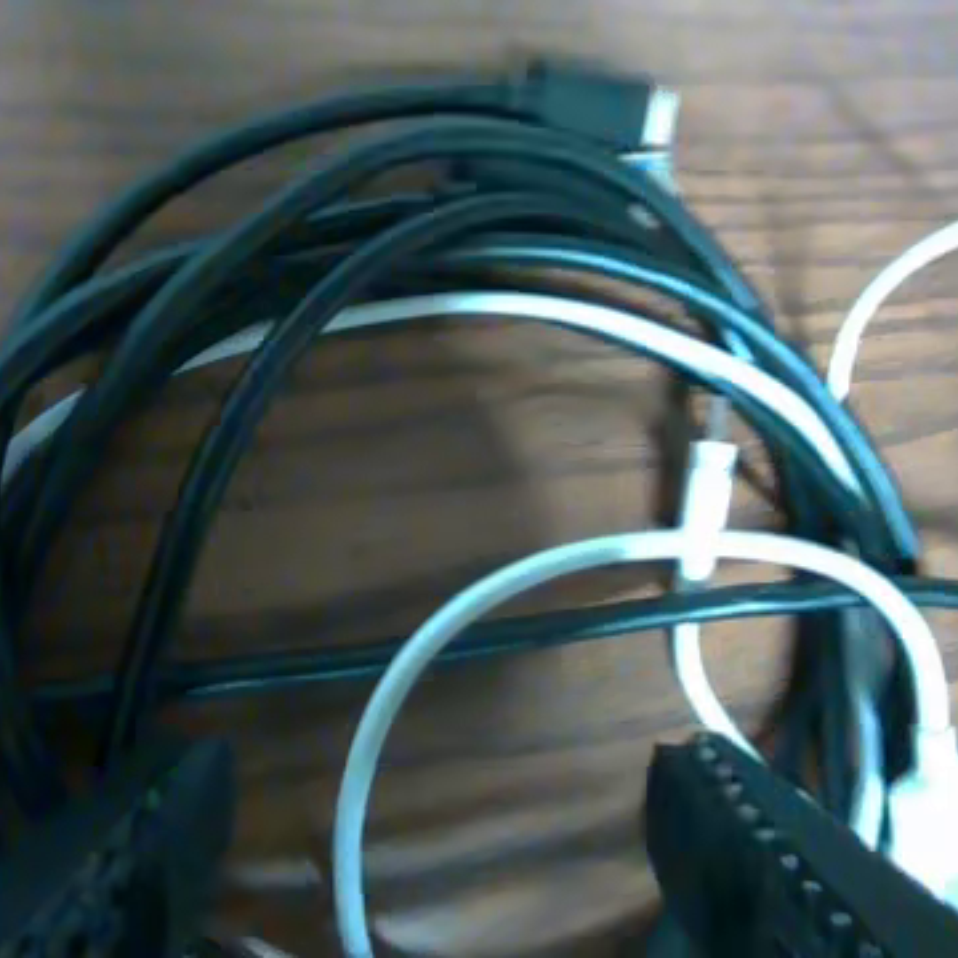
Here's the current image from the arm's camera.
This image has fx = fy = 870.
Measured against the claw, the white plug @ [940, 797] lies right.
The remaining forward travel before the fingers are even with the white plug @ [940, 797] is 1 inch.
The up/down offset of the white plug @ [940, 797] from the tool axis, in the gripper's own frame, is 1 inch down.
